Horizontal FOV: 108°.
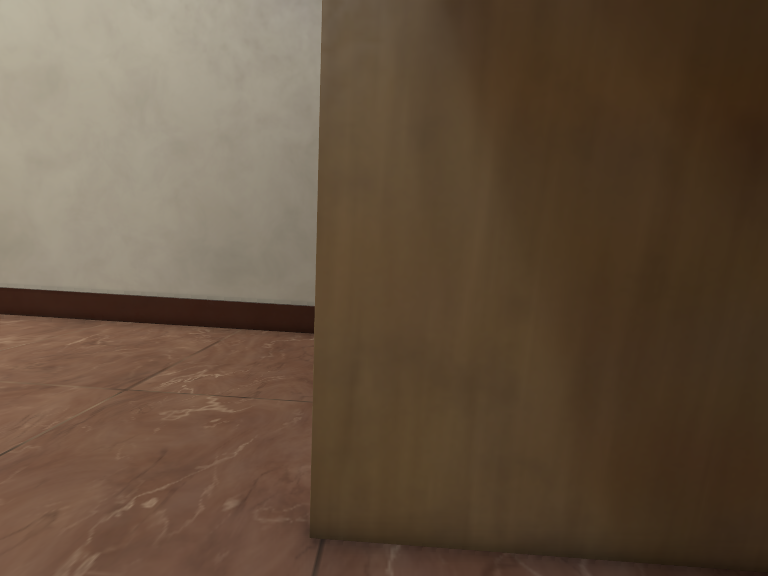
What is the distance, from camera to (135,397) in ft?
1.605

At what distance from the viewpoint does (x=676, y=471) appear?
0.821 ft

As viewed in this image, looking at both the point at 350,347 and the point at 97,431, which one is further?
the point at 97,431

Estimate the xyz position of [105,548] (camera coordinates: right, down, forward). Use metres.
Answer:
(-0.249, 0.233, 0.251)

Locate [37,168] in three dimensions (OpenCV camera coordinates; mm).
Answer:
(-1076, -371, 869)

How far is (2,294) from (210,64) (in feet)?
3.302

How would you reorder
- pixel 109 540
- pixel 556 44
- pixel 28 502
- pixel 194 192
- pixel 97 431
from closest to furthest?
1. pixel 556 44
2. pixel 109 540
3. pixel 28 502
4. pixel 97 431
5. pixel 194 192

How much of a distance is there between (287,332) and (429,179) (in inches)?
31.40

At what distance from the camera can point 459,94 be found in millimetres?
215

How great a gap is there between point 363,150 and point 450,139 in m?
0.069

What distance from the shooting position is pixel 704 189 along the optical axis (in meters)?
0.219

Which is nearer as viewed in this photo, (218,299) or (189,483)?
(189,483)

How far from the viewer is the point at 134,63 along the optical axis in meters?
0.823

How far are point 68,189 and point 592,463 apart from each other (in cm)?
140.8

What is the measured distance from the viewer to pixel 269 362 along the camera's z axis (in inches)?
26.21

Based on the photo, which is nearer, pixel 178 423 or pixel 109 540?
pixel 109 540

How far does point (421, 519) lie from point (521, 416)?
13.6 cm

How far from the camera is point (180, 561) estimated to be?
24.4cm

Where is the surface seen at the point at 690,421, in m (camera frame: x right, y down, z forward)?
(0.267, 0.116, 0.244)

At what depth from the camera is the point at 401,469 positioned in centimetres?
25.7

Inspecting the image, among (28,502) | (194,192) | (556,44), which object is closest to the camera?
(556,44)

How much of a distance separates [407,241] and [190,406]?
484 millimetres

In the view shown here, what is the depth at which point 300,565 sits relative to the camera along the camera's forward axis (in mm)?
246
